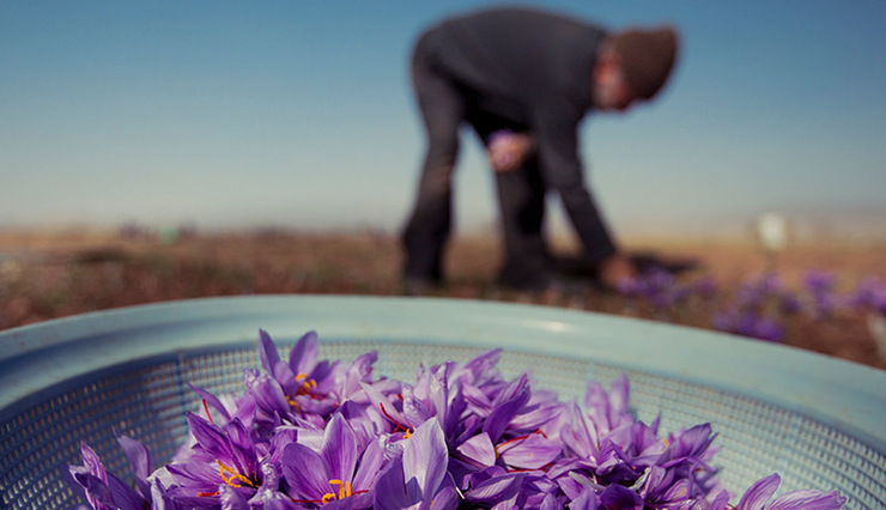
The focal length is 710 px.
the dark beanie hat width estimate = 0.19 meters
the dark trousers long side = 1.03 meters
the dark jacket estimated length = 0.95 meters
the dark jacket width (real) = 0.54 meters
